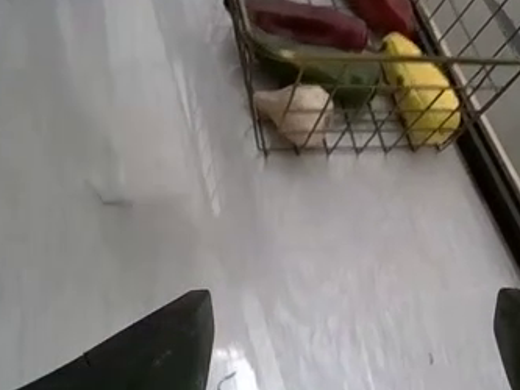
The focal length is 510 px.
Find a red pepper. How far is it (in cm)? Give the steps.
Pixel: (313, 24)
Endpoints: (247, 12), (367, 35)
Size in pixels = √((367 - 247)² + (35 - 12)²) = 122 px
True size ≈ 10.3 cm
Distance = focal length × true size / size in pixels = 510 × 10.3 / 122 = 43.1 cm
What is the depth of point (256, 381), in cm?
30.8
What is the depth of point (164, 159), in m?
0.37
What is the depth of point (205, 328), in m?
0.10
